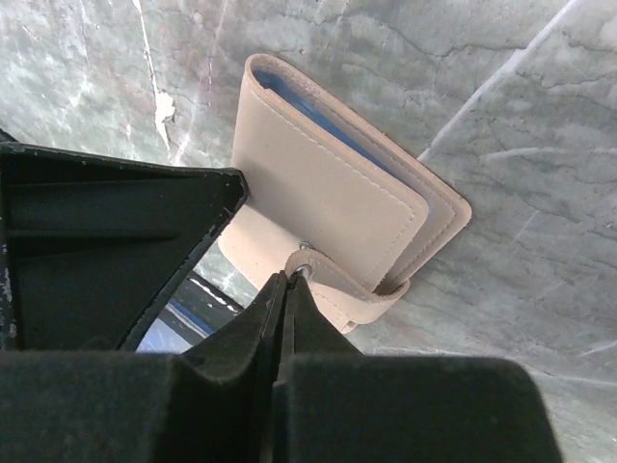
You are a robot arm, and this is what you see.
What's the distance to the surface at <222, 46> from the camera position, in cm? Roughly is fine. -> 14
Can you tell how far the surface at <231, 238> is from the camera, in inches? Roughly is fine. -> 7
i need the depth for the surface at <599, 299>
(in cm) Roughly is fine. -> 11
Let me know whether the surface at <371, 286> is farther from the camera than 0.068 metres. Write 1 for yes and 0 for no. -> 1
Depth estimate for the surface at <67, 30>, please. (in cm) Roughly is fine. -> 20
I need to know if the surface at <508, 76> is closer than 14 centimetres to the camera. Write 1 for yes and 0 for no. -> 1
